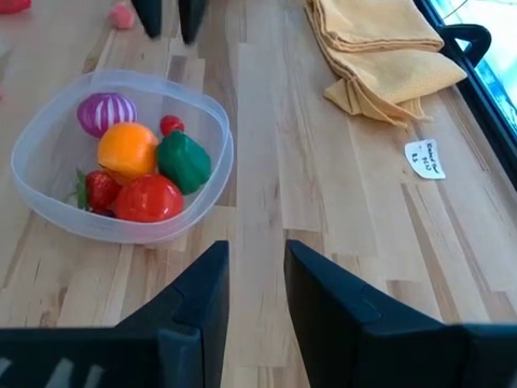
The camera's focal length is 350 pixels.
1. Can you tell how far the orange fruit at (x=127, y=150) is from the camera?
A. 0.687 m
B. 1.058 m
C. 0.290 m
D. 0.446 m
C
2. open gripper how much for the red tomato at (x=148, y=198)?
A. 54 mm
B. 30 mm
A
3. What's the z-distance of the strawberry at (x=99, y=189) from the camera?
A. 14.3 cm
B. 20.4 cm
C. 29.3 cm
C
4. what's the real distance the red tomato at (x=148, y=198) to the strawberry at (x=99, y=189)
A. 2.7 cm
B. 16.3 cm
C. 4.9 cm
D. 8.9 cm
C
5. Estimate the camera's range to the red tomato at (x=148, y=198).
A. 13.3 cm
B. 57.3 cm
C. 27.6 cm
C
